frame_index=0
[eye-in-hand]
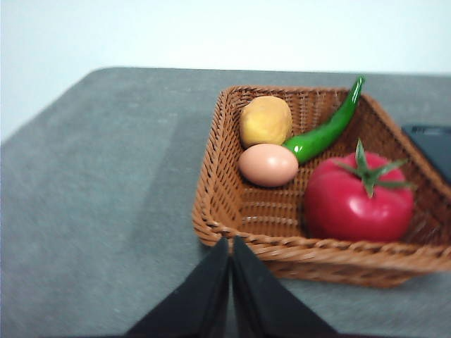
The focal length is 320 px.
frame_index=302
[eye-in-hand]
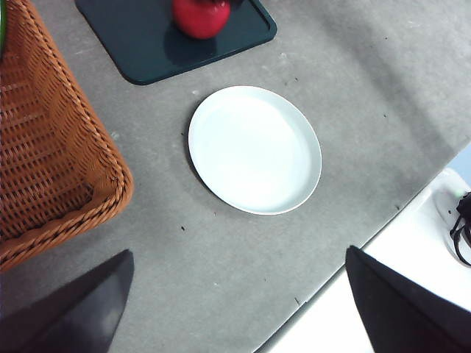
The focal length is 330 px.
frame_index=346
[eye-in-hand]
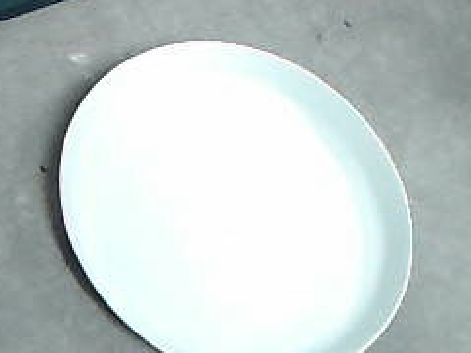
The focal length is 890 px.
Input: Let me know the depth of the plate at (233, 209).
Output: About 455 millimetres.
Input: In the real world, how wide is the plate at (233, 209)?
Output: About 190 millimetres.
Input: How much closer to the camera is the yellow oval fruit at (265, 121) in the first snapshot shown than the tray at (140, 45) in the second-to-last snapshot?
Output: 108 millimetres.
